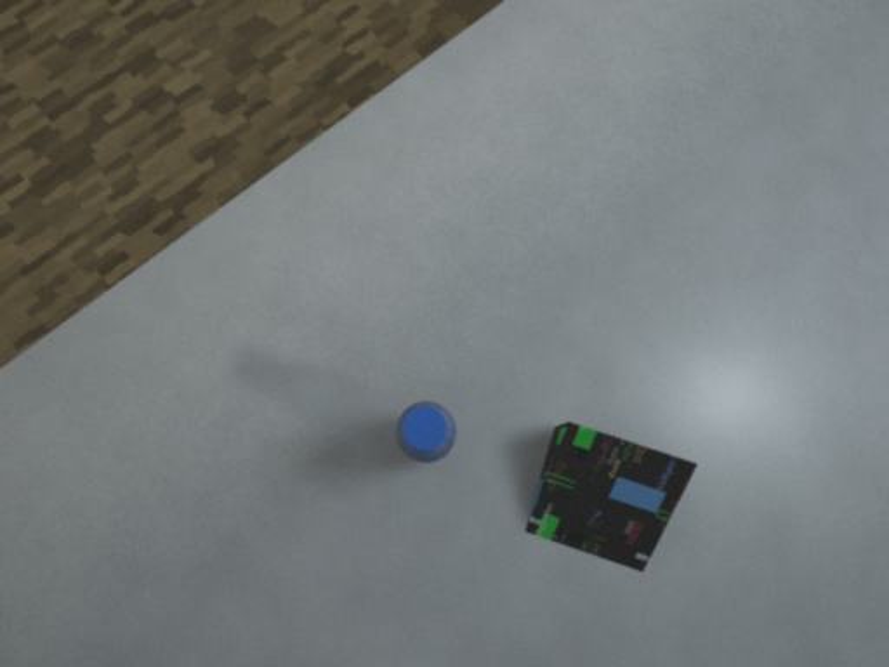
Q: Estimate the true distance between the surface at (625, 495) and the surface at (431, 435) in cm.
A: 18.5
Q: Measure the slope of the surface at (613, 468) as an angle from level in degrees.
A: 32
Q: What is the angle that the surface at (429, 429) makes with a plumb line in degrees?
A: 90
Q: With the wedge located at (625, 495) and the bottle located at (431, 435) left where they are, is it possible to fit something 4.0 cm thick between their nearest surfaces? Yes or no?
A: yes
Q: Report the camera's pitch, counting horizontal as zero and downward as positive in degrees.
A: 77
